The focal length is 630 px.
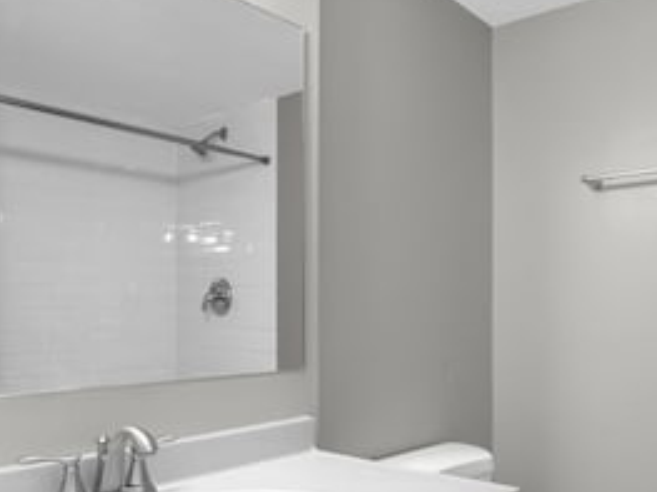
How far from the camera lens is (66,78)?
127 cm

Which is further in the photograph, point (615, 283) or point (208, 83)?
point (615, 283)

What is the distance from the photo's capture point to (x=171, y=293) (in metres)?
1.34

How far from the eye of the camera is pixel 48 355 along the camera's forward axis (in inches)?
45.8

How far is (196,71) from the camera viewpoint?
142 centimetres

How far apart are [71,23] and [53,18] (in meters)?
0.03

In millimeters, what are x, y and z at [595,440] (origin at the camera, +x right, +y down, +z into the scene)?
(820, 600, 1753)

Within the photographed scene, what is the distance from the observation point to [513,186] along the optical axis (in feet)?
6.79

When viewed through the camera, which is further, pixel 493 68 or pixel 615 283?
pixel 493 68

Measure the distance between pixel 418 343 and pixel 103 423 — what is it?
87cm

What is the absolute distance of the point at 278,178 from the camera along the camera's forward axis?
4.90 feet

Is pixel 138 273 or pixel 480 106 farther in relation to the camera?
pixel 480 106

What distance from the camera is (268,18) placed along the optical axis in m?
1.52

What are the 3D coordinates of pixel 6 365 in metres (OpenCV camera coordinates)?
(-0.47, 0.20, 1.12)

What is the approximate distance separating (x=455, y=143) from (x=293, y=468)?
1154mm

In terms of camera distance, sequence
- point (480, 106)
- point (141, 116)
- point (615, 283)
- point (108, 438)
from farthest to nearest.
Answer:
point (480, 106), point (615, 283), point (141, 116), point (108, 438)

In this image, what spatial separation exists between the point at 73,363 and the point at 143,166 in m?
0.38

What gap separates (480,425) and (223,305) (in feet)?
3.34

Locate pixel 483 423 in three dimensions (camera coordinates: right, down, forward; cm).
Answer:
(52, 59, 199)

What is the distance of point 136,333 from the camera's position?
1.28 m

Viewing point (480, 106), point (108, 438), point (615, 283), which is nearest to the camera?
point (108, 438)

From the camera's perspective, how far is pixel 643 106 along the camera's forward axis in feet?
5.78

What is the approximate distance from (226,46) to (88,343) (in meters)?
0.66
